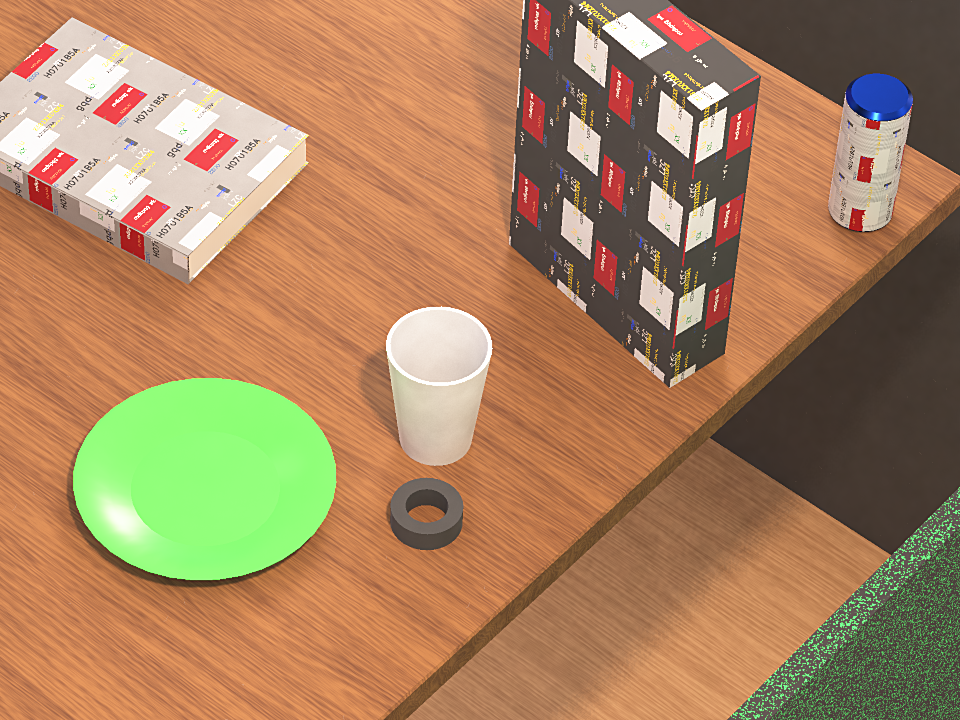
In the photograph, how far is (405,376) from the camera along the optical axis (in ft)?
8.41

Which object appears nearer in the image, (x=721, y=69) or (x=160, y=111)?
(x=721, y=69)

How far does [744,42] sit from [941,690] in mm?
1011

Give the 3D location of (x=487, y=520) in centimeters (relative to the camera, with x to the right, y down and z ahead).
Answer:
(0.6, 12.0, 261.1)

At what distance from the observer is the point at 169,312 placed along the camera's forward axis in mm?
2739

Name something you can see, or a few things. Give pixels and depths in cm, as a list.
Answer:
- plate (204, 479): 262.2 cm

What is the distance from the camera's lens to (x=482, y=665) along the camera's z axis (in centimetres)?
357.3

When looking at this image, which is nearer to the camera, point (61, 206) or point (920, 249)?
point (61, 206)

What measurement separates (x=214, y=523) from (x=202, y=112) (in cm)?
40.9

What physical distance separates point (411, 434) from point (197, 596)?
0.21 m

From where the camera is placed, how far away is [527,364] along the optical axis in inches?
106.92

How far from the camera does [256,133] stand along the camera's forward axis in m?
2.83

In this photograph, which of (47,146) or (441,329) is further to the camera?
(47,146)

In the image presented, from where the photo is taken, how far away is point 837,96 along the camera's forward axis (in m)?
3.32

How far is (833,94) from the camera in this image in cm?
332.0

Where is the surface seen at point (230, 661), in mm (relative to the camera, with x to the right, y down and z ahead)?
(-180, 218, 2516)

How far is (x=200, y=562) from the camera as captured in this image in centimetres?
255.9

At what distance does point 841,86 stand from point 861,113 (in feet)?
1.92
